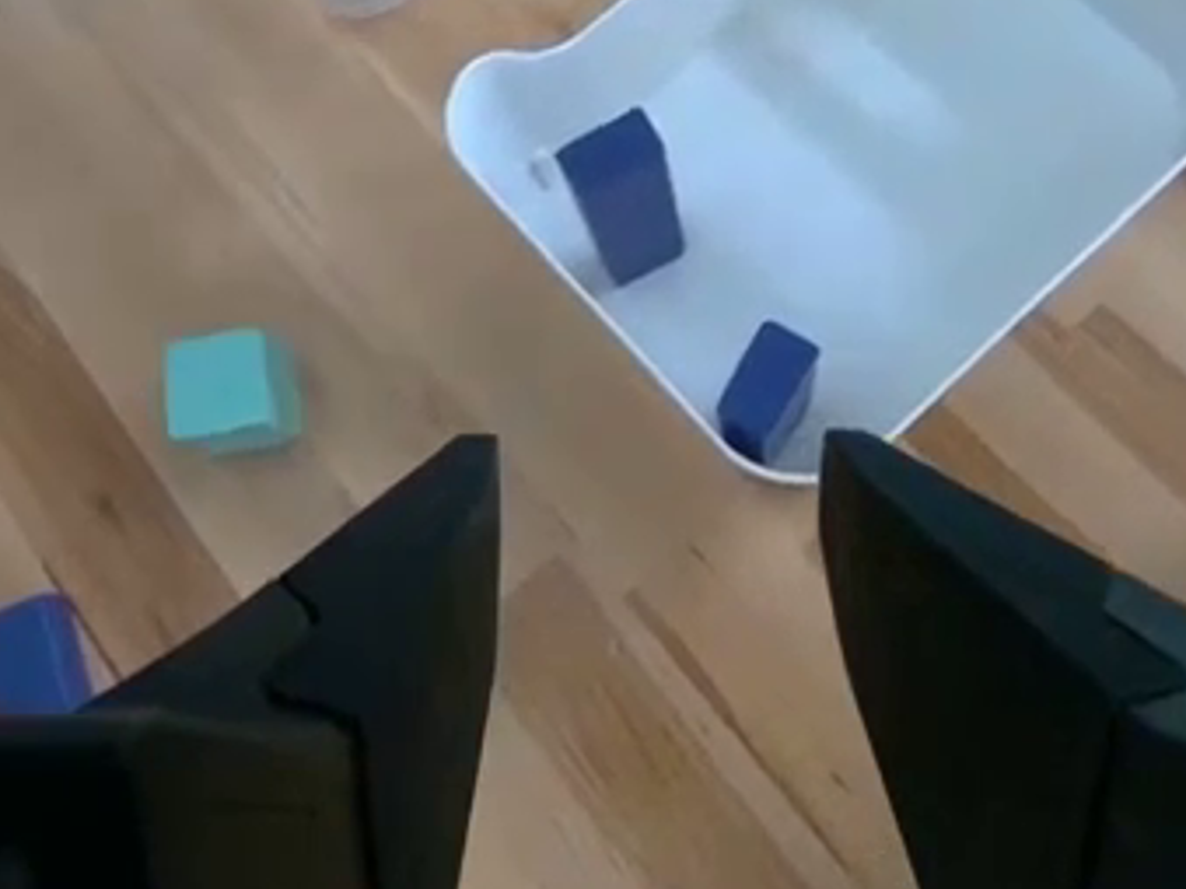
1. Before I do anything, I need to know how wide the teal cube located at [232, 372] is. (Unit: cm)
3.8 centimetres
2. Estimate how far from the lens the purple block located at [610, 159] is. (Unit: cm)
27.7 centimetres
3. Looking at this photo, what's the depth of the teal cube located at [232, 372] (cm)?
32.7 centimetres
